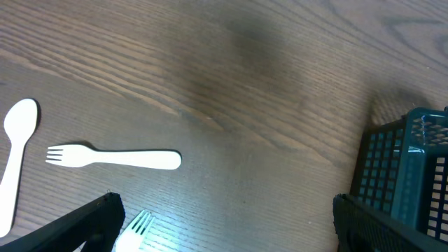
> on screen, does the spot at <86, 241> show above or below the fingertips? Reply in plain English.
The spot at <86, 241> appears below the fingertips in the picture.
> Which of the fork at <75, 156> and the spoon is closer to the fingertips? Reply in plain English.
Should be the fork.
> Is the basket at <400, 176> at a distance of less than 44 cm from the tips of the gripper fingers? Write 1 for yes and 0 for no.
1
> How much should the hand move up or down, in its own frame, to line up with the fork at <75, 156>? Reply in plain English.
Shift 8.2 cm down.
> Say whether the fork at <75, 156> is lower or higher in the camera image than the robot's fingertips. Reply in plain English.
The fork at <75, 156> is higher in the camera image.
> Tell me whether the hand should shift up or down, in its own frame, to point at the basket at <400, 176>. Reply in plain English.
It's down in the gripper's frame.
